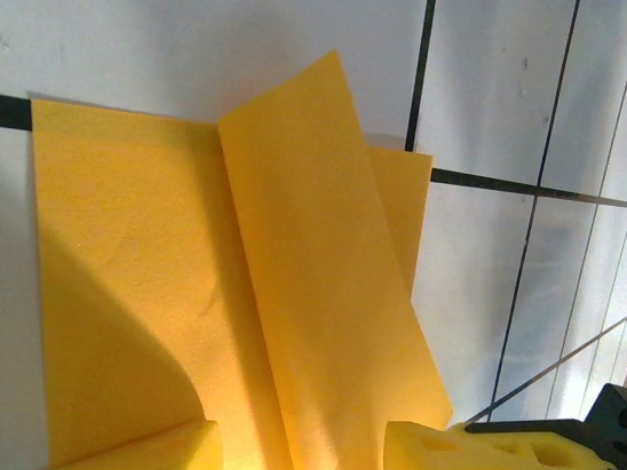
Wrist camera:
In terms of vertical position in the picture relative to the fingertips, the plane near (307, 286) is further up.
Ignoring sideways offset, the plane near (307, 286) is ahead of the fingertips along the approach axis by 1.0 cm.
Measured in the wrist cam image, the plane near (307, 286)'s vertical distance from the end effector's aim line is 3.1 cm up.
